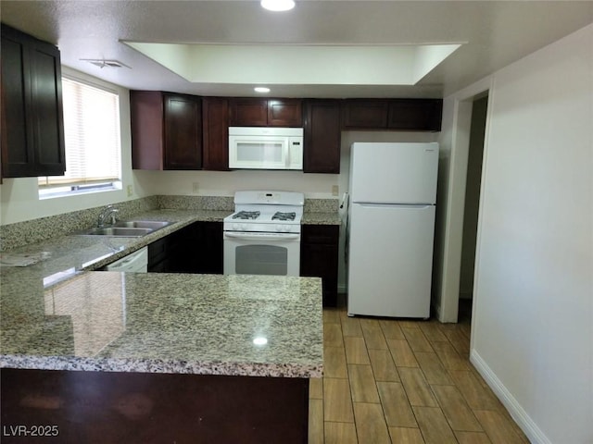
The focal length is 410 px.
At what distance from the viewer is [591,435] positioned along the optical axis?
1.70 metres

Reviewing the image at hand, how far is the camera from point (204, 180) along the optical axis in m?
4.42

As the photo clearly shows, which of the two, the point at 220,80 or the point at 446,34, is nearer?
the point at 446,34

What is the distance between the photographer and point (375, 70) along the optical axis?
3285 millimetres

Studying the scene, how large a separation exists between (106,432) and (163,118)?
10.1ft

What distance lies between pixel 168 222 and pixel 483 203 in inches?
97.6

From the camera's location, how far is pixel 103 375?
123 centimetres

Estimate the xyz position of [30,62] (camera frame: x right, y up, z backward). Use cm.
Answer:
(-135, 81, -208)

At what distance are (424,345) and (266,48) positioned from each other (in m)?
2.71

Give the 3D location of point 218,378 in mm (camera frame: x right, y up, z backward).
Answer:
(-229, -460, -1204)

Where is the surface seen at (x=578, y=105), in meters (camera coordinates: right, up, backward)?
(1.26, 0.52, -1.84)

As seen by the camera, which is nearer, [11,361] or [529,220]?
[11,361]

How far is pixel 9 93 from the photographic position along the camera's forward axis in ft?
6.40

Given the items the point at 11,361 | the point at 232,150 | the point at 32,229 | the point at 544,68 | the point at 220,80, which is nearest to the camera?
the point at 11,361

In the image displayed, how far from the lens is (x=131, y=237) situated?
9.29ft

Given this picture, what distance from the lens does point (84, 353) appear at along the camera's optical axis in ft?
3.67

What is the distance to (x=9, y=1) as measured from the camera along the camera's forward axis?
1648 mm

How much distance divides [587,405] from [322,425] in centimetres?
124

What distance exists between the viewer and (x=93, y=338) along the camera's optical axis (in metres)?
1.21

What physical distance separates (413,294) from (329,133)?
1706mm

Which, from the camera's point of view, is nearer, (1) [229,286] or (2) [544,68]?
(1) [229,286]

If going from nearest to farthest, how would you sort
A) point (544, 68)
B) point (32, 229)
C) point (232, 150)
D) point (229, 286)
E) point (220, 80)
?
point (229, 286), point (544, 68), point (32, 229), point (220, 80), point (232, 150)

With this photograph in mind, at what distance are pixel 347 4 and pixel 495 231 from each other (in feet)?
5.82
